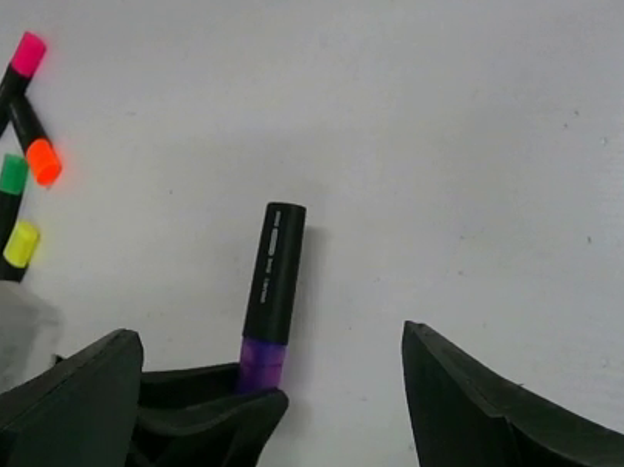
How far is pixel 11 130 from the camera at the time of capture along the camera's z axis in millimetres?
559

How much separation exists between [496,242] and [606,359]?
7.1 cm

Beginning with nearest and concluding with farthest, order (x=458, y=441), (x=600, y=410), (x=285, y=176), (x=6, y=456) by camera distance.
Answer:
(x=6, y=456) → (x=458, y=441) → (x=600, y=410) → (x=285, y=176)

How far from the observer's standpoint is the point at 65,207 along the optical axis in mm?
495

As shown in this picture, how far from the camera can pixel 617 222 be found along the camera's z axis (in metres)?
0.27

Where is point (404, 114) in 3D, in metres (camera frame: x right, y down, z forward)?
(0.049, -0.063, 0.332)

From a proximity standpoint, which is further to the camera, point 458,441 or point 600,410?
point 600,410

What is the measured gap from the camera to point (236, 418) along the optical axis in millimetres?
277

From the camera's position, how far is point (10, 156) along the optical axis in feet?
1.73

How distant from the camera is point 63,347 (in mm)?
472

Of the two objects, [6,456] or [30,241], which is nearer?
[6,456]

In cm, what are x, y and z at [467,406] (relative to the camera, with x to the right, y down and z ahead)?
(2.5, 2.7, 9.6)

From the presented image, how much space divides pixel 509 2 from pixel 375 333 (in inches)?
7.09

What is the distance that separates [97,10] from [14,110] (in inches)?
4.68

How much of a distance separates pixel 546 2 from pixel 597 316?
0.494ft

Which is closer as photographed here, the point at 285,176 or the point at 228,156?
the point at 285,176

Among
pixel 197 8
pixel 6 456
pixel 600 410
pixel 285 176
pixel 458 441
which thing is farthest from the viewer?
pixel 197 8

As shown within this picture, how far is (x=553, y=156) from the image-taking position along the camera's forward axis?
0.28 m

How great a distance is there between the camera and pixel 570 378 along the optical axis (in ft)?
0.88

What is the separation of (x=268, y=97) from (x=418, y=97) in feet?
0.34

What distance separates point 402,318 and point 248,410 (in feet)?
0.30

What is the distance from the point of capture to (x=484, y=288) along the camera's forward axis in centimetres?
29.4

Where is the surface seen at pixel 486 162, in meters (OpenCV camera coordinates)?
(0.085, -0.035, 0.303)
